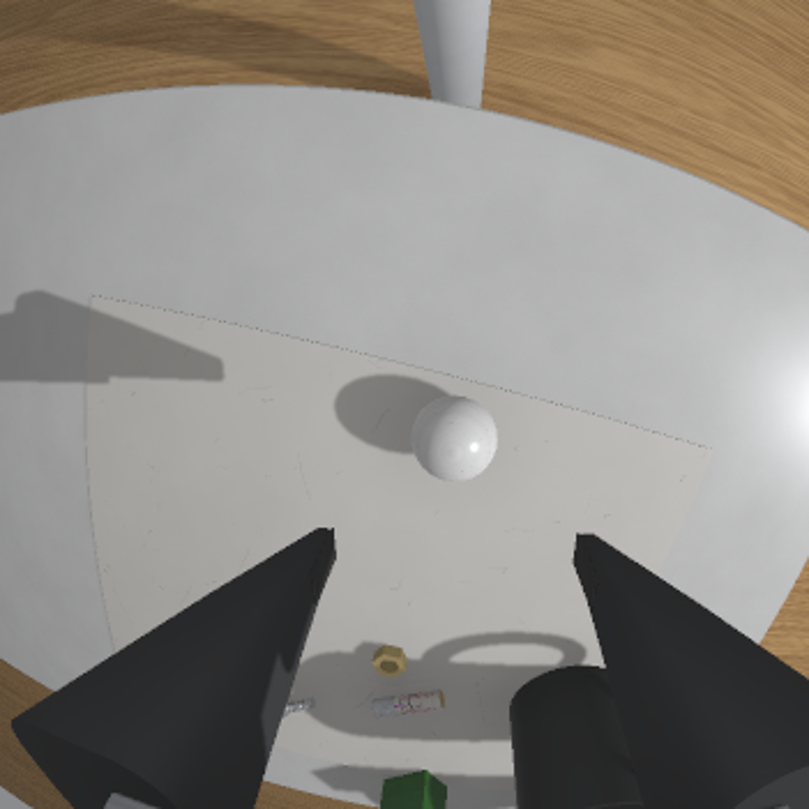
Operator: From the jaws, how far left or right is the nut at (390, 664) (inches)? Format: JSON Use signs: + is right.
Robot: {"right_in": -1.7}
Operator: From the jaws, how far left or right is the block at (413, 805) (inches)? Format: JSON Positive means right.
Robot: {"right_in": -1.4}
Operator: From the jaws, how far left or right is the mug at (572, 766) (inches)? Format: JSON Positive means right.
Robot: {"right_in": 2.5}
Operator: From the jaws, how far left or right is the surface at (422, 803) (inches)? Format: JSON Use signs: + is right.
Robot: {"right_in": -1.1}
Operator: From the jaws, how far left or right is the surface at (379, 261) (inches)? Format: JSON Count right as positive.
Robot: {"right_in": -1.5}
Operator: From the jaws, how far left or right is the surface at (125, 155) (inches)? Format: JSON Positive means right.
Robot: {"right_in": -7.4}
